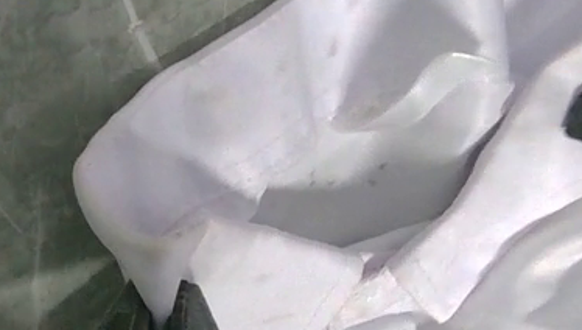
Find the distance between point (179,49) and the camera. (in millimetres)
Answer:
146 millimeters.
please estimate depth for point (263,21)
(in millimetres)
Answer:
153 millimeters.
Can you tell how far point (39,95) is from the camera (millimetres)?
Answer:
131 millimeters.
Estimate the distance that separates point (39,95) and point (89,56). (in millimetres)
Answer:
13 millimeters.
From this vantage point, how far off is point (5,128) (millimetres)?
Answer:
129 millimeters.
camera distance: point (540,170) less than point (89,56)?
Answer:
No.
Tell me the distance from the viewpoint to point (150,10). (in millimetres)
Answer:
139 millimeters.
